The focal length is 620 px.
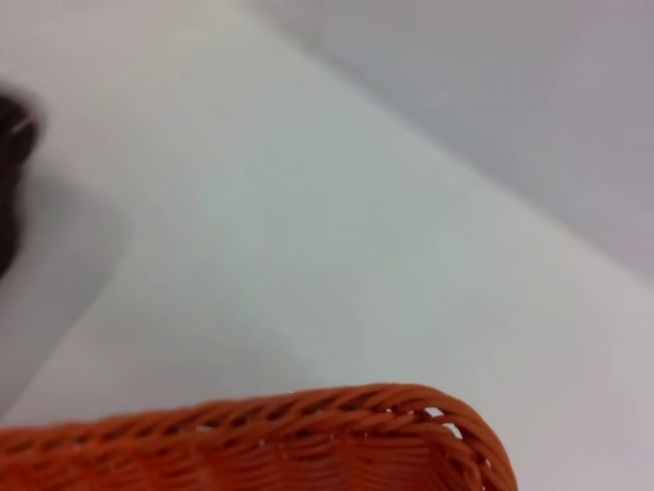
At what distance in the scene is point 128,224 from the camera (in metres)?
0.432

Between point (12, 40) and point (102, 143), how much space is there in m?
0.158

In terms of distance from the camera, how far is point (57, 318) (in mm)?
383

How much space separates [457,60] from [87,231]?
0.297m

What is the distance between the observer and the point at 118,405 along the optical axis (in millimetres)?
354

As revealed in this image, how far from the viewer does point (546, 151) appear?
461mm

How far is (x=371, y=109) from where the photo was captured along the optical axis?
538 mm

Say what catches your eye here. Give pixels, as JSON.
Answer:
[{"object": "brown basket", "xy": [307, 450]}]

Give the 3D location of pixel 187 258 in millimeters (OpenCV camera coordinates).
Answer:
(-99, 8, 421)

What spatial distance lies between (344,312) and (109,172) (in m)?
0.205

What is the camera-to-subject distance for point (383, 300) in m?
0.421

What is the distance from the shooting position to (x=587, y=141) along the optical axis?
0.435 meters

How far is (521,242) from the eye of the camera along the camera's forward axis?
0.471m

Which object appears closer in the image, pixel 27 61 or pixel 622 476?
pixel 622 476

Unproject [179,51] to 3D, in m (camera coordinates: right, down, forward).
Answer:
(-0.138, -0.175, 0.558)

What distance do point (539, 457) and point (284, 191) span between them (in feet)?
0.823
